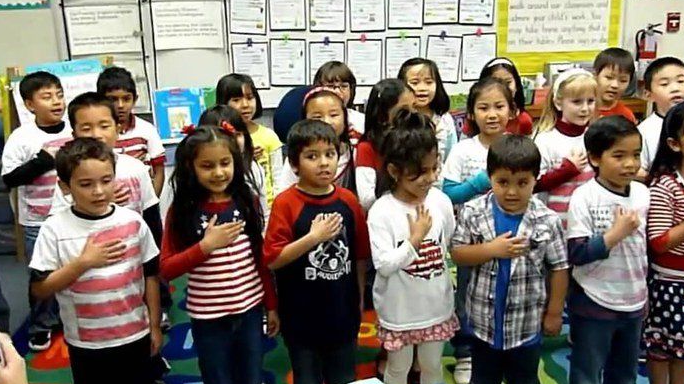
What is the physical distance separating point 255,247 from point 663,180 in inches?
48.0

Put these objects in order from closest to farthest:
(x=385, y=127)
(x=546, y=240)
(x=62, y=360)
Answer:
(x=546, y=240)
(x=385, y=127)
(x=62, y=360)

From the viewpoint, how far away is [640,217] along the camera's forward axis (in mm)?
2018

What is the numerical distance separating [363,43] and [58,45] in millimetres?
1738

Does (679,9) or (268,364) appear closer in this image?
(268,364)

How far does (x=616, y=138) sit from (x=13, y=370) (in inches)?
63.2

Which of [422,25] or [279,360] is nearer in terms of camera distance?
[279,360]

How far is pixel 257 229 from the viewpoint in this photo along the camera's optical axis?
2080mm

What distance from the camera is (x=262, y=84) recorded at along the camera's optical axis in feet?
13.9

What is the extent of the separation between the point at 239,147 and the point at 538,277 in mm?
965

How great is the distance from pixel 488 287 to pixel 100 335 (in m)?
1.09

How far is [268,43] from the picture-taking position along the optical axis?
165 inches

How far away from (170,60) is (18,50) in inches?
33.8

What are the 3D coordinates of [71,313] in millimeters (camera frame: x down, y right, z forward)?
(328, -731, 1955)

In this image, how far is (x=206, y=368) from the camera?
2099 millimetres

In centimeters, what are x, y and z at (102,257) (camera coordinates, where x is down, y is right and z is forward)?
(17, -62, 187)

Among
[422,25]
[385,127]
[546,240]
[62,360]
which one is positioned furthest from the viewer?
[422,25]

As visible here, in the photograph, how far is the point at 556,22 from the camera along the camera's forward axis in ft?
14.0

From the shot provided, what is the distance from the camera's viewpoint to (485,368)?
2215 mm

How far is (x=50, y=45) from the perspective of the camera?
4.11 m

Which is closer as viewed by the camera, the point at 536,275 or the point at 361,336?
the point at 536,275

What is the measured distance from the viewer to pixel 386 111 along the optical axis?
8.47ft

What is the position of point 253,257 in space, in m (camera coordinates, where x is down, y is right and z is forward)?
(0.19, -0.26, 2.09)
